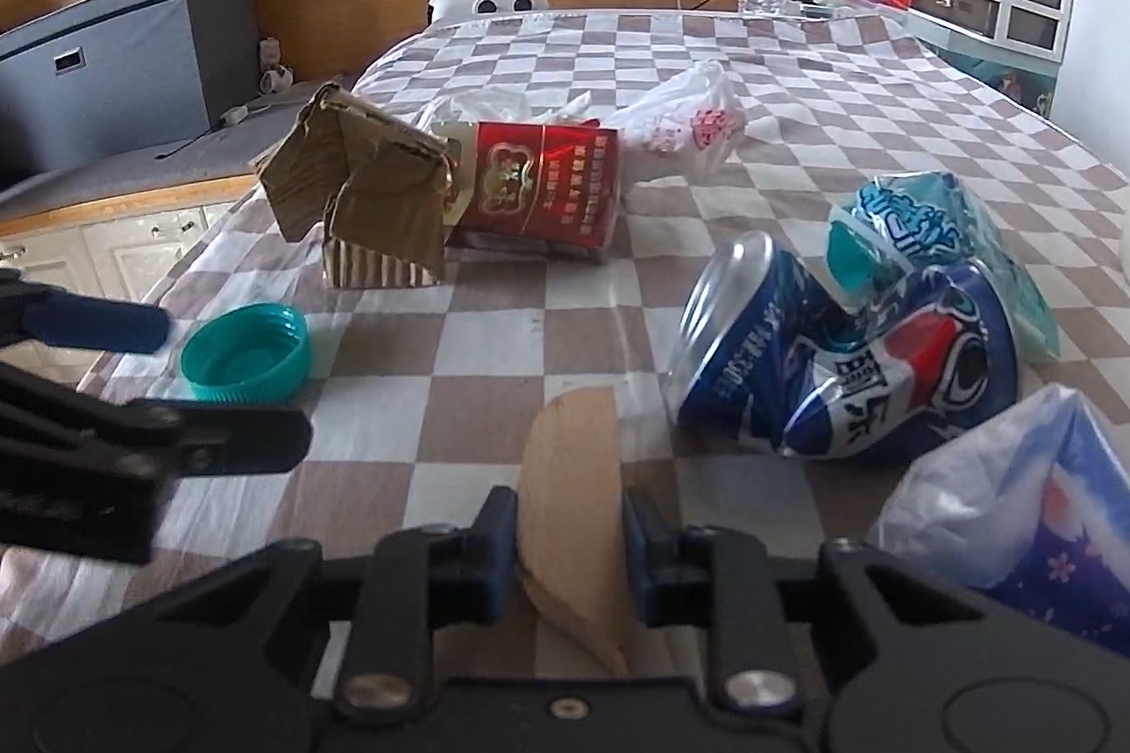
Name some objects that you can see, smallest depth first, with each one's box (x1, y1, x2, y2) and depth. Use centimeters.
1. crushed blue soda can: [664, 231, 1020, 464]; 15.8 cm
2. teal plastic packet: [827, 172, 1060, 363]; 21.7 cm
3. torn brown cardboard: [256, 83, 450, 288]; 22.1 cm
4. teal plastic cap: [180, 303, 311, 403]; 22.4 cm
5. clear plastic bag: [405, 61, 746, 188]; 26.6 cm

